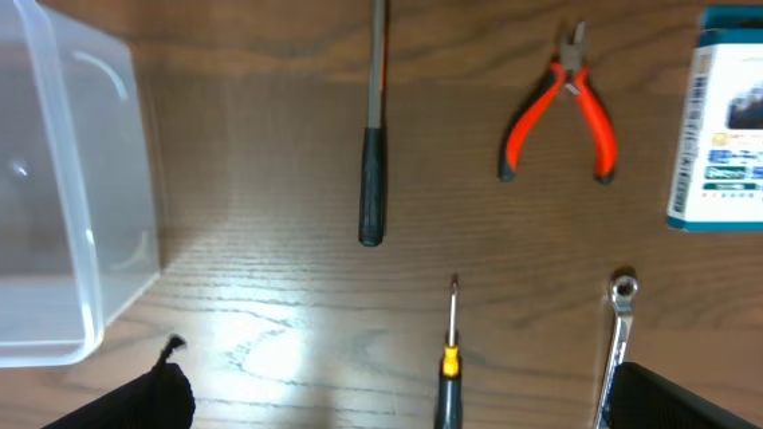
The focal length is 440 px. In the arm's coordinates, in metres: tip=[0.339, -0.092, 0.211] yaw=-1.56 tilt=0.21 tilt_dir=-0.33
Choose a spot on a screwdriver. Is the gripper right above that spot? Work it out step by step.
Screwdriver: pixel (449, 390)
Spot straight below the gripper: (375, 219)
Gap right in the picture ≈ 0.056 m
Gap up in the picture ≈ -0.135 m
Picture right, in the arm's axes = (cos(yaw), sin(yaw)) = (cos(-1.56), sin(-1.56)) = (0.011, -1.000)
Picture up, in the arm's axes = (-sin(yaw), cos(yaw)) = (1.000, 0.011)
Move = gap right · picture right + gap up · picture up = 0.056 · (0.011, -1.000) + (-0.135) · (1.000, 0.011) = (-0.134, -0.057) m
Target = tip + move = (0.339, -0.092) + (-0.134, -0.057) = (0.205, -0.149) m
Length of the move = √((-0.134)² + (-0.057)²) = 0.146 m
Lined up (within 0.02 m)? 0.146 ≥ 0.02, so no
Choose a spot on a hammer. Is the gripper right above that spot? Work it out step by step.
Hammer: pixel (370, 176)
Spot straight below the gripper: (375, 219)
Gap right in the picture ≈ -0.003 m
Gap up in the picture ≈ 0.030 m
Picture right, in the arm's axes = (cos(yaw), sin(yaw)) = (cos(-1.56), sin(-1.56)) = (0.011, -1.000)
Picture up, in the arm's axes = (-sin(yaw), cos(yaw)) = (1.000, 0.011)
Move = gap right · picture right + gap up · picture up = -0.003 · (0.011, -1.000) + 0.030 · (1.000, 0.011) = (0.030, 0.003) m
Target = tip + move = (0.339, -0.092) + (0.030, 0.003) = (0.369, -0.089) m
Length of the move = √(0.030² + 0.003²) = 0.030 m
Lined up (within 0.02 m)? 0.030 ≥ 0.02, so no
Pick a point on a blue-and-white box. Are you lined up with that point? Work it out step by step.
Blue-and-white box: pixel (747, 122)
Spot straight below the gripper: (375, 219)
Gap right in the picture ≈ 0.246 m
Gap up in the picture ≈ 0.066 m
Picture right, in the arm's axes = (cos(yaw), sin(yaw)) = (cos(-1.56), sin(-1.56)) = (0.011, -1.000)
Picture up, in the arm's axes = (-sin(yaw), cos(yaw)) = (1.000, 0.011)
Move = gap right · picture right + gap up · picture up = 0.246 · (0.011, -1.000) + 0.066 · (1.000, 0.011) = (0.069, -0.245) m
Target = tip + move = (0.339, -0.092) + (0.069, -0.245) = (0.408, -0.337) m
Length of the move = √(0.069² + (-0.245)²) = 0.255 m
Lined up (within 0.02 m)? 0.255 ≥ 0.02, so no
